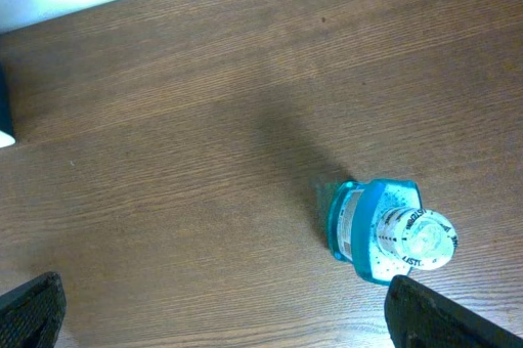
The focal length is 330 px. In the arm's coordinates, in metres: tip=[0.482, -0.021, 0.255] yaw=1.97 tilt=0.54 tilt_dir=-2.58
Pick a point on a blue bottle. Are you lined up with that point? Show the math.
Blue bottle: pixel (391, 236)
Going straight down, the gripper lands at: (248, 229)
Offset right in the image ≈ 0.082 m
Offset up in the image ≈ 0.008 m (measured in the arm's xy plane; from this camera angle, the point appears below the landing spot)
Image right, in the arm's axes = (cos(yaw), sin(yaw)) = (cos(1.97), sin(1.97)) = (-0.389, 0.921)
Image up, in the arm's axes = (-sin(yaw), cos(yaw)) = (-0.921, -0.389)
Move = offset right * image right + offset up * image up = 0.082 * (-0.389, 0.921) + 0.008 * (-0.921, -0.389) = (-0.039, 0.072) m
Target = tip + move = (0.482, -0.021) + (-0.039, 0.072) = (0.443, 0.051) m
Length of the move = sqrt((-0.039)^2 + 0.072^2) = 0.082 m
Lined up (within 0.02 m)? 0.082 >= 0.02, so no
